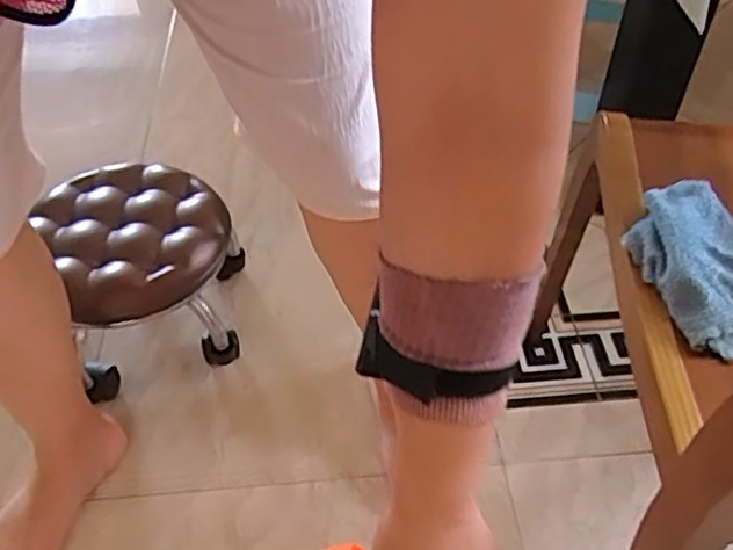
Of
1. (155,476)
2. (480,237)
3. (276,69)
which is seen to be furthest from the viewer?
(155,476)

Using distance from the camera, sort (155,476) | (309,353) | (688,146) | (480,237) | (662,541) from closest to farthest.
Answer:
(480,237) → (662,541) → (688,146) → (155,476) → (309,353)

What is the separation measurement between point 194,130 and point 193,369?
521 mm

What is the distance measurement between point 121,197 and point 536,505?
2.155 ft

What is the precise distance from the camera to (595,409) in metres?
0.922

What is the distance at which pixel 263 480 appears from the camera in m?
0.872

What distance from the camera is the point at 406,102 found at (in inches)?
12.64

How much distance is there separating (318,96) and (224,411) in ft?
1.700

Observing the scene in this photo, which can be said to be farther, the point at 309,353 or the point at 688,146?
the point at 309,353

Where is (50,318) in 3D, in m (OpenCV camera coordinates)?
(-0.322, 0.044, 0.727)

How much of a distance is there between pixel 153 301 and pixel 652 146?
596 mm

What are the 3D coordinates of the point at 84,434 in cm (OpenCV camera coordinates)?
(-33.1, 18.7, 83.4)

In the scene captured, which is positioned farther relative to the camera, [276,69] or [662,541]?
[276,69]

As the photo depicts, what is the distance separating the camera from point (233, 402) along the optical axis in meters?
0.952

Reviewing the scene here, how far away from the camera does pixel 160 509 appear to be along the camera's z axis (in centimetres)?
85.1

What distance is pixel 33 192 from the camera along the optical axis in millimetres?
646

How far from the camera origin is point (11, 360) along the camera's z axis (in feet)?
2.371

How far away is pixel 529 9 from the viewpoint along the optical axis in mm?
262

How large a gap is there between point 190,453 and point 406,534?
1.842 feet

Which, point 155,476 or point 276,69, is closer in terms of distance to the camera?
point 276,69

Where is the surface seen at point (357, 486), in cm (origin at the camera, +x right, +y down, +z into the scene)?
(-1.0, 25.8, 85.8)

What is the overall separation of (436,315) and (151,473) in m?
0.654

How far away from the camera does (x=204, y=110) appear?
131.8cm
